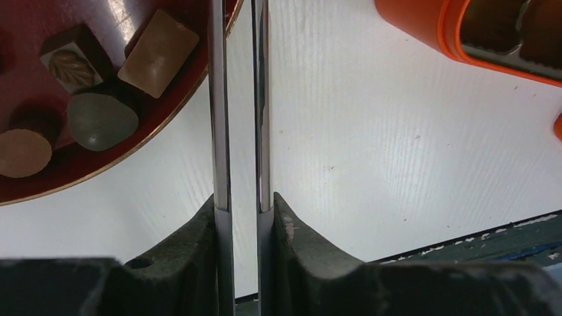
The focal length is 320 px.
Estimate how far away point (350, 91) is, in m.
0.197
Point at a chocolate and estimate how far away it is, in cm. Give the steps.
Location: (167, 42)
Opposite edges: (137, 86), (179, 23)
Size in the image = sqrt((179 - 137)^2 + (86 - 23)^2) = 76 px
Physical size ≈ 3.5 cm
Depth = focal length * physical size / size in the image = 320 * 3.5 / 76 = 14.7 cm
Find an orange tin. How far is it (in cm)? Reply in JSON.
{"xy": [422, 1], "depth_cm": 12.8}
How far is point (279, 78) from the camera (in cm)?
18.2
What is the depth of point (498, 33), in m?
0.139
